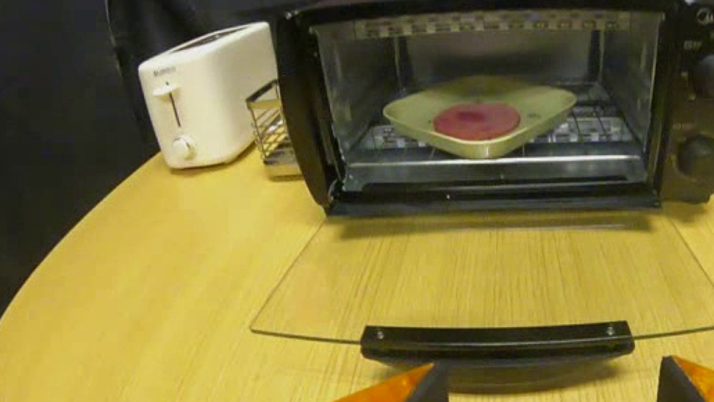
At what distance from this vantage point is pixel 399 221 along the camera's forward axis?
363 mm

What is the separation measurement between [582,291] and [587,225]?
0.254 ft

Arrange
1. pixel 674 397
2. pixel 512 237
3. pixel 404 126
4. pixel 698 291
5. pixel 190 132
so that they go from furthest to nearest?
pixel 190 132 → pixel 404 126 → pixel 512 237 → pixel 698 291 → pixel 674 397

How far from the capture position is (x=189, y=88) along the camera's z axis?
472 mm

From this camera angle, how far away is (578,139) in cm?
32.3

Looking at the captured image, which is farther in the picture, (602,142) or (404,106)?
(404,106)

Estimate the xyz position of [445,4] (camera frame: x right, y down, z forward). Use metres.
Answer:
(0.045, -0.137, 0.248)

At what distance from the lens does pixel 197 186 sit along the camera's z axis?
1.665 feet

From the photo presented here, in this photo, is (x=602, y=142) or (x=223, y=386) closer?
(x=223, y=386)

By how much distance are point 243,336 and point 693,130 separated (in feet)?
1.148

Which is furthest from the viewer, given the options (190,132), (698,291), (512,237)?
(190,132)

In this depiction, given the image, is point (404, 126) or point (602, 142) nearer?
point (602, 142)

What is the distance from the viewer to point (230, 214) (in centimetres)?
43.7

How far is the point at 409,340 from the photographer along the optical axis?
0.192 m

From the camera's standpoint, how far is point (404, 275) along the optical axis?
1.002 feet

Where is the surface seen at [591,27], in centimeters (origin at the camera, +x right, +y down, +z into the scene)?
(13.8, -12.8, 23.1)

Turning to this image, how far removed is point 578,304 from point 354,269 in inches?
6.31

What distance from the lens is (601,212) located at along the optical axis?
304 mm

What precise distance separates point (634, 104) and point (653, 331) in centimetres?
20.3

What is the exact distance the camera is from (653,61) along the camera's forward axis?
0.231 metres

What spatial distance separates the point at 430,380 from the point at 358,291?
167 mm

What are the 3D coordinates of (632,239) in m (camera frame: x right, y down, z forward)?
(0.193, 0.034, 0.270)

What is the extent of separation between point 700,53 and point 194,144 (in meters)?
0.517
